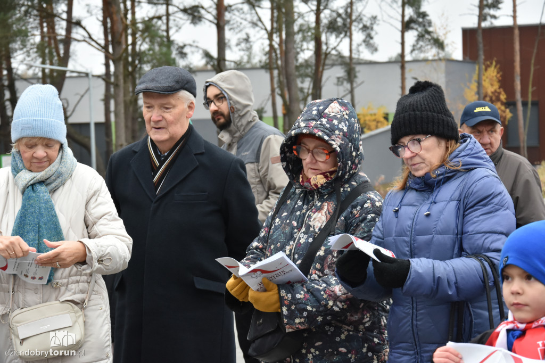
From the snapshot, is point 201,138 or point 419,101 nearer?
point 419,101

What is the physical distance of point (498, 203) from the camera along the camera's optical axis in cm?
241

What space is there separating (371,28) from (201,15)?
9.49 meters

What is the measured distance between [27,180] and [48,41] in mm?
18349

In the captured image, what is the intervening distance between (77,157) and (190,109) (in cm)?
3451

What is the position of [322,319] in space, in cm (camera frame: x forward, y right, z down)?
(274, 22, 61)

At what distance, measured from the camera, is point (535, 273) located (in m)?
1.94

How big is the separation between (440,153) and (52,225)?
1.85m

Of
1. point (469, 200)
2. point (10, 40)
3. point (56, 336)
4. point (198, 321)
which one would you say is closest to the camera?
point (469, 200)

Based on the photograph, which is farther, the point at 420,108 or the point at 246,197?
the point at 246,197

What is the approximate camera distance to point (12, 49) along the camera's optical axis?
1734 centimetres

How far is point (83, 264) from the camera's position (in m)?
2.99

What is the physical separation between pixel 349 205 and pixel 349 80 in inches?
1105

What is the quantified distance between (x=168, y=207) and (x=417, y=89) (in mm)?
1578

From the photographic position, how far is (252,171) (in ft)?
16.5

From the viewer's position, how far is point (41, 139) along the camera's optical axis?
10.1 ft

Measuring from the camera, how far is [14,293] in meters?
2.98

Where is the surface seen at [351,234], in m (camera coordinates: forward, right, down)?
(2.83, 0.36, 0.24)

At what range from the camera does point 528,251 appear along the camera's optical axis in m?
1.96

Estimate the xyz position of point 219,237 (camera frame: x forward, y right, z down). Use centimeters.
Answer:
(369, -32, 33)

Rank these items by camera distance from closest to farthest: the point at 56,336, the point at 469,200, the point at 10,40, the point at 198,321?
the point at 469,200, the point at 56,336, the point at 198,321, the point at 10,40

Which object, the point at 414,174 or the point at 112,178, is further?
the point at 112,178

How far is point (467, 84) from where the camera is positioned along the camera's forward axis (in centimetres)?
3428
